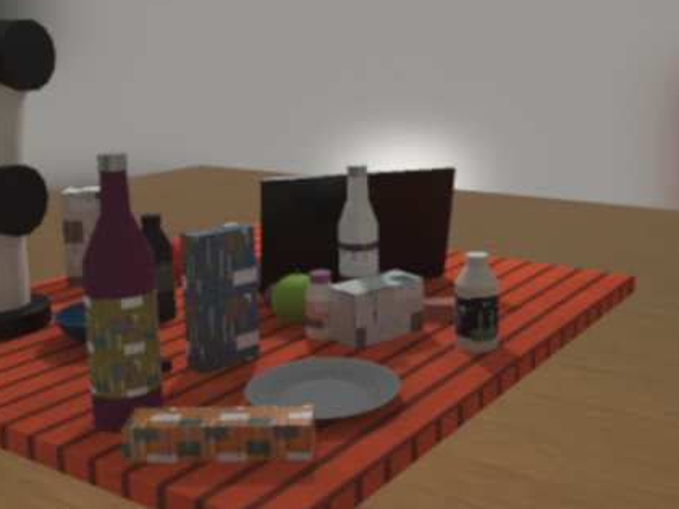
1. Tell me the distance from the viewpoint to the laptop @ x=317, y=212. Report lengths in centimetres.
143
2. I'd like to know the distance between the box @ x=219, y=433 and the bottle @ x=317, y=304. Report lengths in centimetres.
37
3. Determine whether the box @ x=219, y=433 is positioned at a distance of less than 200 centimeters from the camera. (Y/N)
Y.
4. How much is the distance from the laptop @ x=317, y=212 to point x=67, y=220? Report lengths in centimetres.
44
5. Roughly how far is point x=374, y=260 from point x=219, y=365 in the actual scene? Report lengths in centimetres.
30
6. How much farther than point x=219, y=365 is point x=374, y=260 from the camera? Report lengths in centimetres.
18
7. Say the depth of the bottle @ x=317, y=304. Report lengths in centimetres.
125
